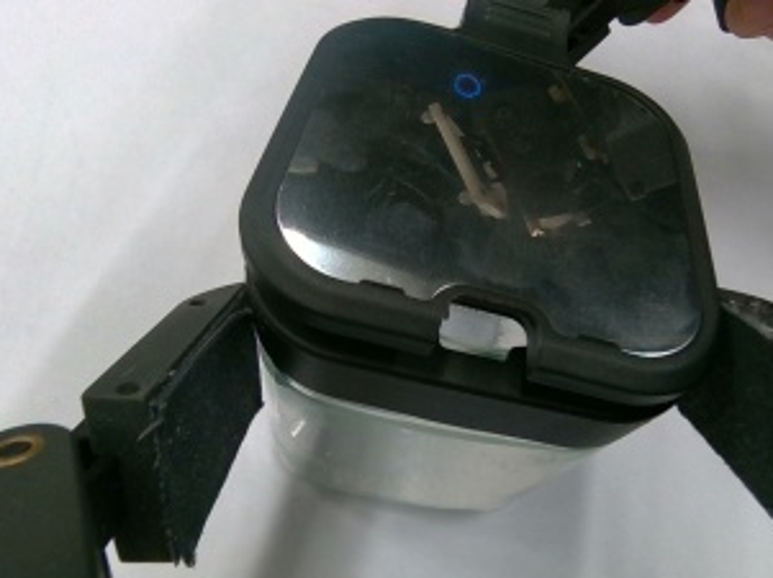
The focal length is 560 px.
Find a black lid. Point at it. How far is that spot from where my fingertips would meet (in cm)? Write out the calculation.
Where the fingertips would meet: at (464, 340), depth ≈ 11.2 cm
Black lid: at (471, 181), depth ≈ 8.4 cm
Ahead = object depth - fingertip depth = 8.4 - 11.2 = -2.8 cm
Right of the fingertips ≈ -0.2 cm
Down from the fingertips ≈ -2.6 cm
Total distance = sqrt(ahead^2 + right^2 + down^2) = sqrt((-2.8)^2 + (-0.2)^2 + (-2.6)^2) = 3.8 cm
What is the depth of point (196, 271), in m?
0.17
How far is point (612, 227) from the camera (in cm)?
8.4
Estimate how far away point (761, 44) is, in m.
0.29
